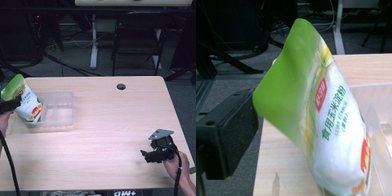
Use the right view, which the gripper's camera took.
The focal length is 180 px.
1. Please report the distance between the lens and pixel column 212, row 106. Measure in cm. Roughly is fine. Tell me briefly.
Looking through the camera, pixel column 212, row 106 is about 121 centimetres away.
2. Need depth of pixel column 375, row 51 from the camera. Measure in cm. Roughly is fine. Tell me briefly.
Pixel column 375, row 51 appears at a camera distance of 140 centimetres.
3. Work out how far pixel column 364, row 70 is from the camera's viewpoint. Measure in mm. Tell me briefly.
The estimated depth of pixel column 364, row 70 from the camera is 391 millimetres.
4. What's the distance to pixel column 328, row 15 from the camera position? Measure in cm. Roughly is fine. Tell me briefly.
Pixel column 328, row 15 sits 188 centimetres from the camera.
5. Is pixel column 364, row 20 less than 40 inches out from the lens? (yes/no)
no
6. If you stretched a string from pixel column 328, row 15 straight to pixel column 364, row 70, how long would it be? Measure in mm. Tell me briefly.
distance from pixel column 328, row 15 to pixel column 364, row 70 is roughly 1714 millimetres
